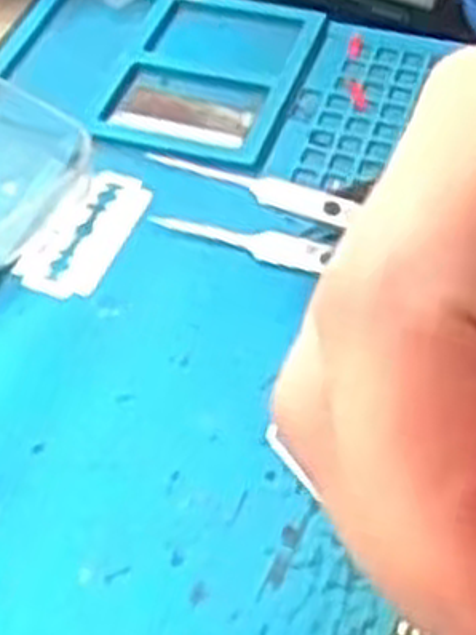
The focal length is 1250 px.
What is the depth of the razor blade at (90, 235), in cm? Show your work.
Edge pixels: (123, 174), (43, 294)
Actual size: about 3.7 cm
Apparent size = sqrt((123 - 43)^2 + (294 - 174)^2) = 144 px
Depth = focal length * actual size / apparent size = 1250 * 3.7 / 144 = 32.1 cm
